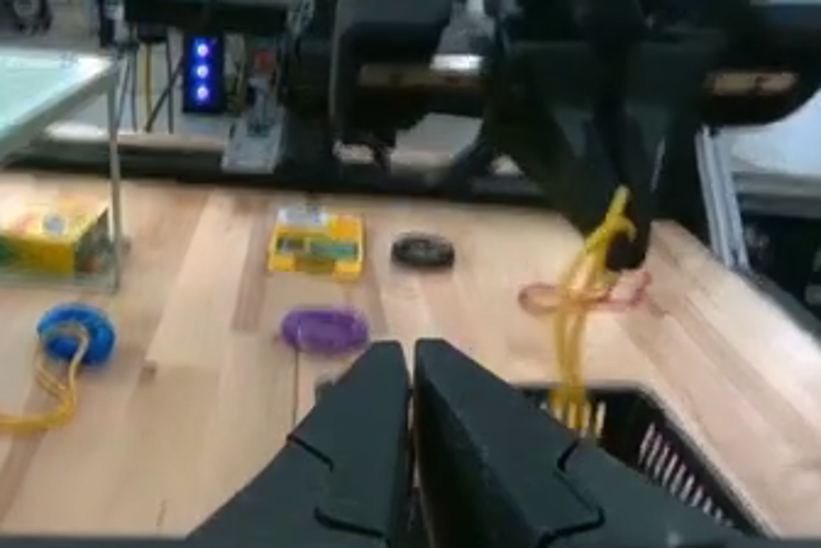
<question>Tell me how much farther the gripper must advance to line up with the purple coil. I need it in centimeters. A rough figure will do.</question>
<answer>35 centimeters.</answer>
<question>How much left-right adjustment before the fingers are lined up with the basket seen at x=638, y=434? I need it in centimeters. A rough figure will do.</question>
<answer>Right: 12 centimeters.</answer>
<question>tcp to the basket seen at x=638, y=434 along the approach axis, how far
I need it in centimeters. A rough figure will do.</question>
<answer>21 centimeters.</answer>
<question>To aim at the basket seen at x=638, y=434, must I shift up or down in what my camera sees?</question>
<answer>Down.</answer>
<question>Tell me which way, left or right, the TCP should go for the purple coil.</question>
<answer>Left.</answer>
